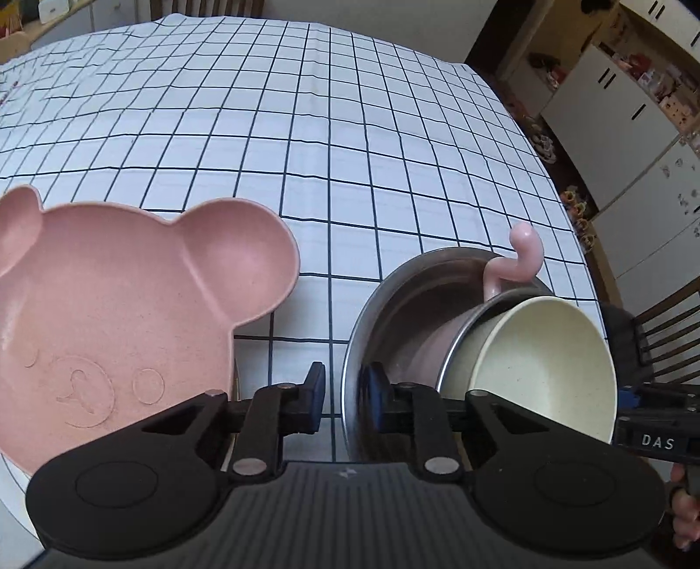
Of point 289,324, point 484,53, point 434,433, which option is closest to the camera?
point 434,433

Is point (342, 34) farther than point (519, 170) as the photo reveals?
Yes

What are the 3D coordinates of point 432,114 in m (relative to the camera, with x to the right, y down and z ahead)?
(0.111, -0.227, 0.366)

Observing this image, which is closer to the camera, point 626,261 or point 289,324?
point 289,324

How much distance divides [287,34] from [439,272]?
476 millimetres

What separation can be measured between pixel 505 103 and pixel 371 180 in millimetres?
2626

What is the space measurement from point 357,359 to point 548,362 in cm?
11.1

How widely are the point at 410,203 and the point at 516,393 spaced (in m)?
0.186

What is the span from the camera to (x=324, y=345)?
206 mm

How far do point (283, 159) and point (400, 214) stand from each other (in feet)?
0.370

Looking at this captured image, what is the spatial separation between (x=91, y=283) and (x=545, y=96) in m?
2.831

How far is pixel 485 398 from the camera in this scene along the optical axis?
89mm

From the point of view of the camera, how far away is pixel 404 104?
0.361 metres

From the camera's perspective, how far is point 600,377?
0.139 m

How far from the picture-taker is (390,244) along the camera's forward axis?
255mm

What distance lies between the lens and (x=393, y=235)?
0.259 meters

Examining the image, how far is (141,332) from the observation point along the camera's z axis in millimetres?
155

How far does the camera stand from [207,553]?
0.035 meters

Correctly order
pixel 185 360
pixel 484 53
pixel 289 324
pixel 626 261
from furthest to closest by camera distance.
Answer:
1. pixel 484 53
2. pixel 626 261
3. pixel 289 324
4. pixel 185 360

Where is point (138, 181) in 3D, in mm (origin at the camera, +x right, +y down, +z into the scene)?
(-175, -93, 224)

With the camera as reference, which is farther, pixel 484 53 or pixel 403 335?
pixel 484 53

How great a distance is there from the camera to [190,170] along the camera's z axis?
0.790ft

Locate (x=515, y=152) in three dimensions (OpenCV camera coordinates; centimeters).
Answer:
(23.8, -19.6, 38.7)
